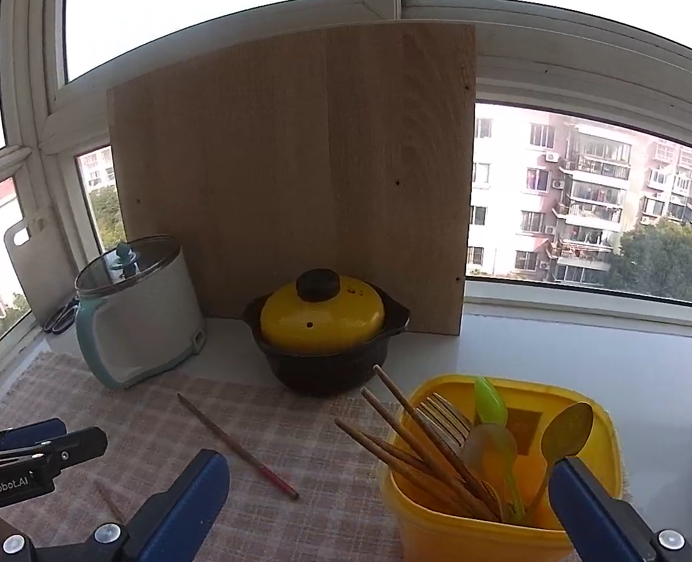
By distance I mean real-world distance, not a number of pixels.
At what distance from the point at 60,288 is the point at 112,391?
427 mm

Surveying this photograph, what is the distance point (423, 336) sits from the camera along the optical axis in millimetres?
530

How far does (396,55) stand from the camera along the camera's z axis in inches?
15.74

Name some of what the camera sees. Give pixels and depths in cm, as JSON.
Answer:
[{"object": "yellow container", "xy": [477, 539], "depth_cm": 15.6}]

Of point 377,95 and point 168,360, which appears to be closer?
point 377,95

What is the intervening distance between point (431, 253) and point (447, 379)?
0.848 feet

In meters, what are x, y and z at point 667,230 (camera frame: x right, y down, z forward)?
(0.519, -0.109, 0.473)

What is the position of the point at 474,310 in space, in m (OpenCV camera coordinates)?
(0.198, 0.042, 0.575)

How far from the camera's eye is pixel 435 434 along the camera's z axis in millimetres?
226

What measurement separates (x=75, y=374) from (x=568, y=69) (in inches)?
32.59

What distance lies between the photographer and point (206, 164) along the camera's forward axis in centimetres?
51.5

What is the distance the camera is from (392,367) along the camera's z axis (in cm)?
47.7

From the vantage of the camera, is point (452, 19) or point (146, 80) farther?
point (146, 80)

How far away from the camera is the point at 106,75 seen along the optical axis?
517 mm

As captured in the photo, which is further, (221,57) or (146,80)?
(146,80)

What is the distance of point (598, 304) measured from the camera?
53.5 centimetres

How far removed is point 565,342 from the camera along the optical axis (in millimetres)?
492

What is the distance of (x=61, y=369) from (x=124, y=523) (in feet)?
1.209
